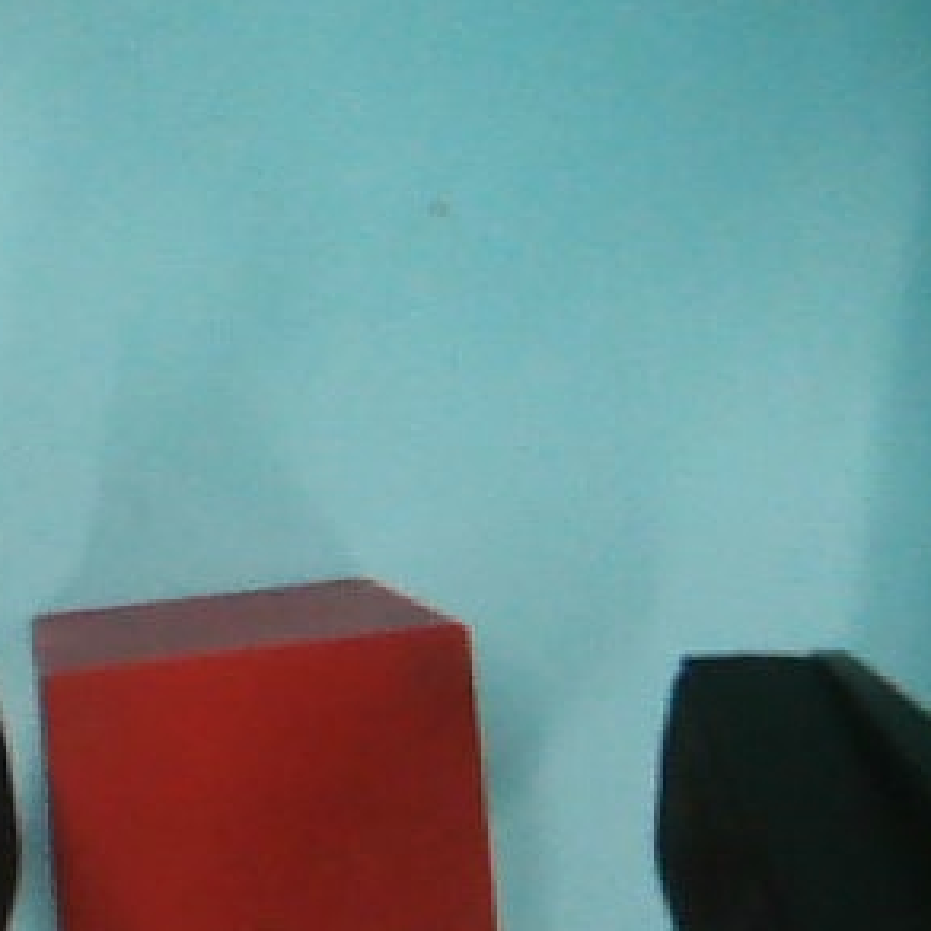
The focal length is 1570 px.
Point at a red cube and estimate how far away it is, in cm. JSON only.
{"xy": [269, 862], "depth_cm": 12.8}
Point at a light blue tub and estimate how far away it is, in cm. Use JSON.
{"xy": [565, 109], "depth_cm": 17.5}
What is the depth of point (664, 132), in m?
0.178
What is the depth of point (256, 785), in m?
0.129
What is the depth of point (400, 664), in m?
0.132
